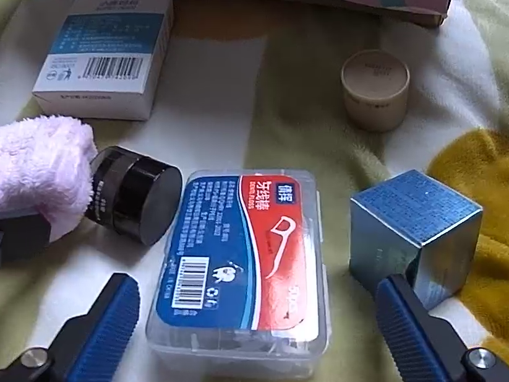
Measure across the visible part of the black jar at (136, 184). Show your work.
True size: about 3.2 cm
Endpoints: (116, 233), (148, 156)
Size in the image = sqrt((148 - 116)^2 + (233 - 156)^2) = 83 px
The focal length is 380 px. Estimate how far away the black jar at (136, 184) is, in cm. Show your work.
Depth = focal length * true size / size in the image = 380 * 3.2 / 83 = 14.7 cm
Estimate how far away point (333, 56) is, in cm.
19.8
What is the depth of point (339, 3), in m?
0.20
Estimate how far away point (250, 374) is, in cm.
10.6
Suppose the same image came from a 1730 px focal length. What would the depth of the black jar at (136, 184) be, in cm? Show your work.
Depth = focal length * true size / size in the image = 1730 * 3.2 / 83 = 66.7 cm
